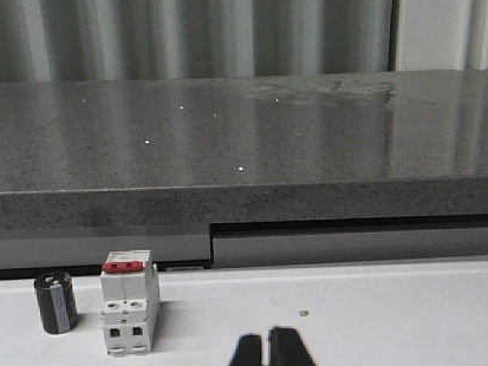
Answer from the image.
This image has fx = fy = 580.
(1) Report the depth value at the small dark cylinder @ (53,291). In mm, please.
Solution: 486 millimeters
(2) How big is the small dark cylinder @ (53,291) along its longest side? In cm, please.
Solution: 5.2 centimeters
